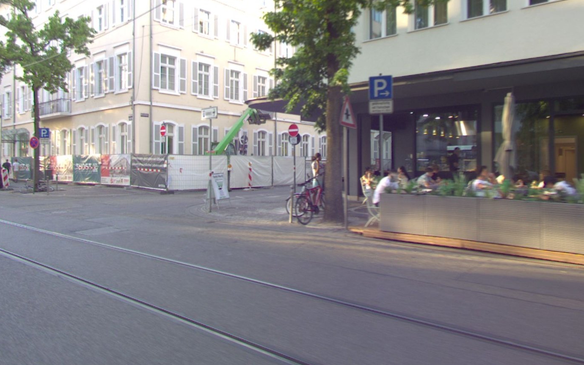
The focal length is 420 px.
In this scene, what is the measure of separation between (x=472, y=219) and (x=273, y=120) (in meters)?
26.2

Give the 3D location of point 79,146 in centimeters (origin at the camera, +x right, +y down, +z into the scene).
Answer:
(-1481, -244, 2860)

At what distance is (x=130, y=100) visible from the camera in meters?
24.0

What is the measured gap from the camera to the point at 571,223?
681cm

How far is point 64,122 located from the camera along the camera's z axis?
29484mm

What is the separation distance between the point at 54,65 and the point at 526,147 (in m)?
21.8

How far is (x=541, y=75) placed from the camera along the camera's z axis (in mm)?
10669

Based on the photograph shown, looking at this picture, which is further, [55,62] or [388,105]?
[55,62]

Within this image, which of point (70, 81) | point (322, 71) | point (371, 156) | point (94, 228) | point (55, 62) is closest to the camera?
point (94, 228)

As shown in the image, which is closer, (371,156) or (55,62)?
(371,156)

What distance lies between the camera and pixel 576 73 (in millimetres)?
10523

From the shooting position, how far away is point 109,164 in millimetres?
24681

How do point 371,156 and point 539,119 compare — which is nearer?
point 371,156

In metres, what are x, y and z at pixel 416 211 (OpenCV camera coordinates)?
(2.37, 0.52, 8.29)

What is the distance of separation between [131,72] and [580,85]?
21347mm

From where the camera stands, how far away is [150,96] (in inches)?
952

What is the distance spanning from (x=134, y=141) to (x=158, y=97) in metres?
2.99

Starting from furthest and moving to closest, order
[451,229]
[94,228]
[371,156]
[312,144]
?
[312,144], [371,156], [94,228], [451,229]

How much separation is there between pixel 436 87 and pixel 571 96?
329cm

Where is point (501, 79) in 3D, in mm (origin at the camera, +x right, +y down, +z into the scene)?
(5334, -2571, 10974)

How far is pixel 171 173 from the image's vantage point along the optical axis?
21137 millimetres

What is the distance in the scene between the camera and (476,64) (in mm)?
12438

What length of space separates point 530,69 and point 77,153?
27687mm
